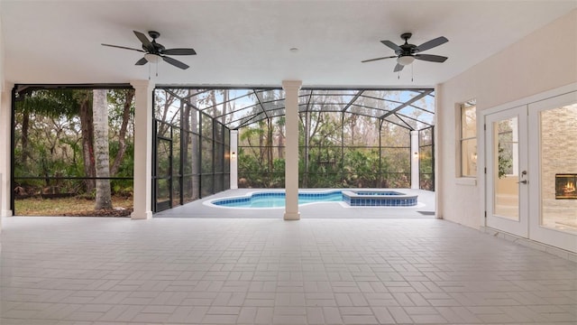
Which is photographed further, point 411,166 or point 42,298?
point 411,166

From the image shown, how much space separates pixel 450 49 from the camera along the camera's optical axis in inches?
181

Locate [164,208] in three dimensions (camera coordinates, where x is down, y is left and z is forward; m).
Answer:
(1.15, 3.06, 7.38)

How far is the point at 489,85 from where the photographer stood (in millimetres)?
5008

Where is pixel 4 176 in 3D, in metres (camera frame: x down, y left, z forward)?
(0.31, 6.29, 6.60)

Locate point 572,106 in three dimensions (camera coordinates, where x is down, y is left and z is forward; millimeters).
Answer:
(-706, -3551, 3736)

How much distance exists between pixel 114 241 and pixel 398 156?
39.4 ft

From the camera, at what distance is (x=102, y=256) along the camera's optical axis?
12.5 ft

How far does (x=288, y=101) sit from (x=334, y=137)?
25.8 feet

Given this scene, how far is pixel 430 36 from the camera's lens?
4.16 metres

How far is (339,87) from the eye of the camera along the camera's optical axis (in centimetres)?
673

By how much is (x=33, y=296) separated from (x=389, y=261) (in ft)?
11.8

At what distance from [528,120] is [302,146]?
9.73 meters

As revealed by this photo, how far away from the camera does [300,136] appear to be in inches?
546

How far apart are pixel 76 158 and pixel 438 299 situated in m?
11.2

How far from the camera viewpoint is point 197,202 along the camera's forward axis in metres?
8.91

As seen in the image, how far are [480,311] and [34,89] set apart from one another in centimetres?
914

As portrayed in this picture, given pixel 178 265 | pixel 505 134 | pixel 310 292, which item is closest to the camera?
pixel 310 292

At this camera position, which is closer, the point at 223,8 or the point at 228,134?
the point at 223,8

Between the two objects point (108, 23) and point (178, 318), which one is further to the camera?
point (108, 23)

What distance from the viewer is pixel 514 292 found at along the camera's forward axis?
2729 mm

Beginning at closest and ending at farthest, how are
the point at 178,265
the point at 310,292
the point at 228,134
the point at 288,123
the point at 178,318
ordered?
the point at 178,318 < the point at 310,292 < the point at 178,265 < the point at 288,123 < the point at 228,134

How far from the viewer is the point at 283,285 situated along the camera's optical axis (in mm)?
2871
